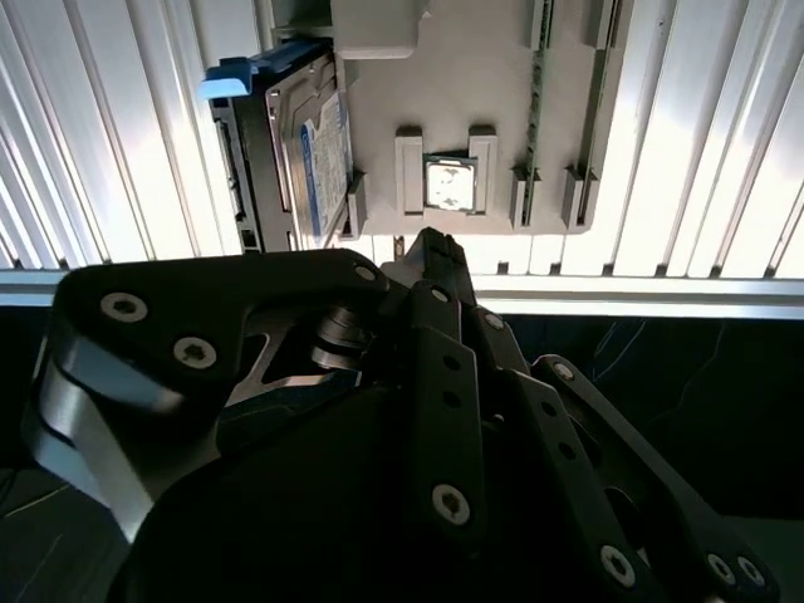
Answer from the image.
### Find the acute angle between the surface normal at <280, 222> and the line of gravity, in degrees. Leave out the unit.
5

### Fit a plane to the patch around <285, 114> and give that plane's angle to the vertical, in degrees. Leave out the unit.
2

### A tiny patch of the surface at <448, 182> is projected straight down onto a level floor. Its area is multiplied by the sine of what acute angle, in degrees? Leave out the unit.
77

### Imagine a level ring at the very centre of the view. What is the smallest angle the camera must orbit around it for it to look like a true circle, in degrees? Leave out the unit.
33

